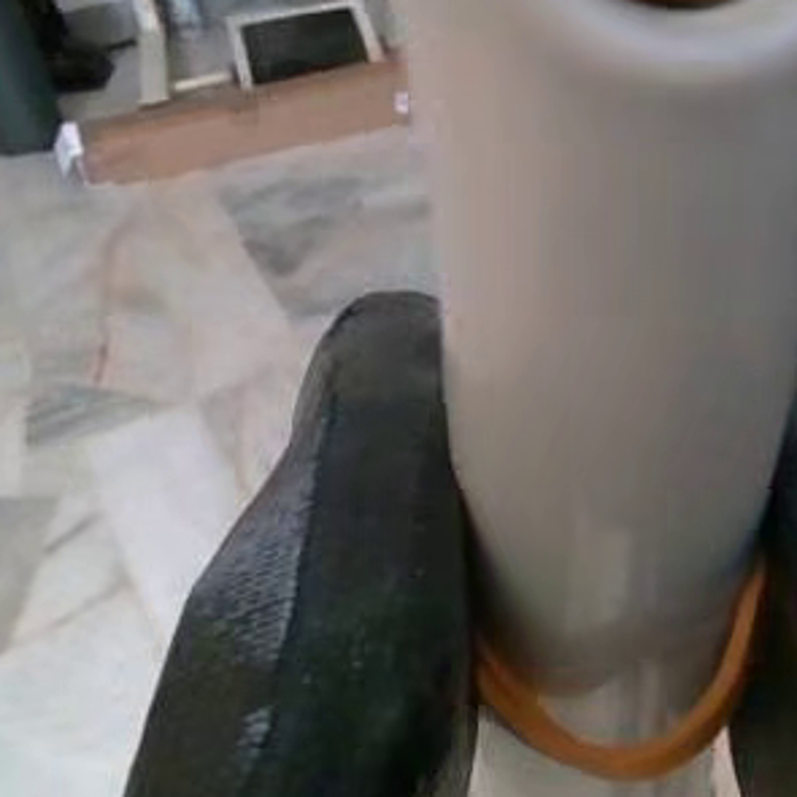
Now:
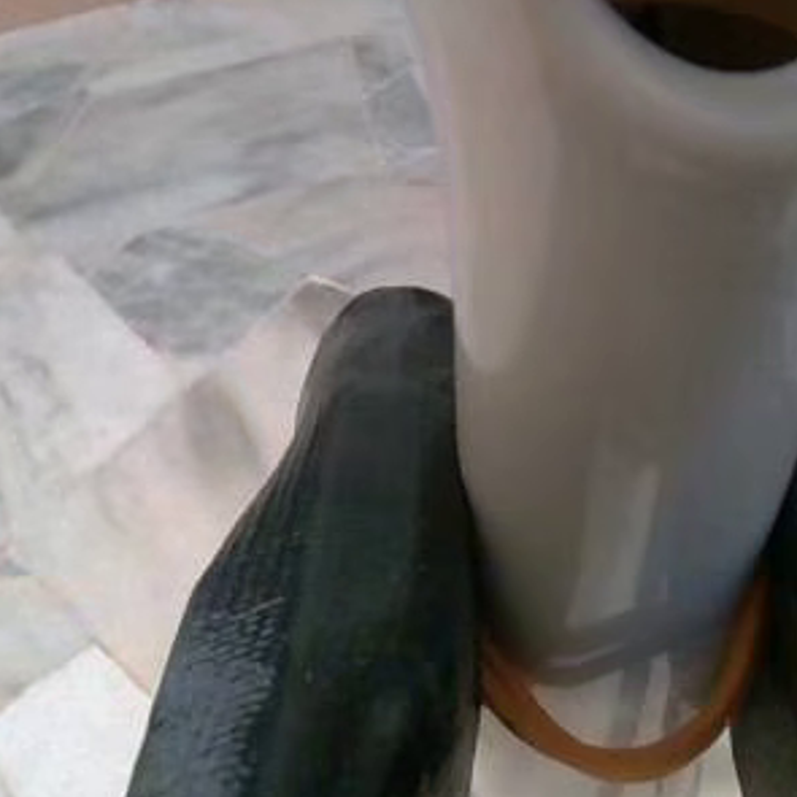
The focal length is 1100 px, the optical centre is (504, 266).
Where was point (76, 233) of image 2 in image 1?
hidden
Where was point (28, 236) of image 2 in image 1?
[300, 329]
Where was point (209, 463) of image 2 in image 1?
hidden
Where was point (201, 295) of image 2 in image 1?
hidden
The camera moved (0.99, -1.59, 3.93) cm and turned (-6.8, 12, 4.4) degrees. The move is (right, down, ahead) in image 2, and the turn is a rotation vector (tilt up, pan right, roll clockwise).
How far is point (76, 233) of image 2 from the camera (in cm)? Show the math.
In image 1: hidden, so can't triangulate
Depth by eye ≈ 125.0 cm
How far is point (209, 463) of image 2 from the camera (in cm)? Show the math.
In image 1: hidden, so can't triangulate
Depth by eye ≈ 101.8 cm
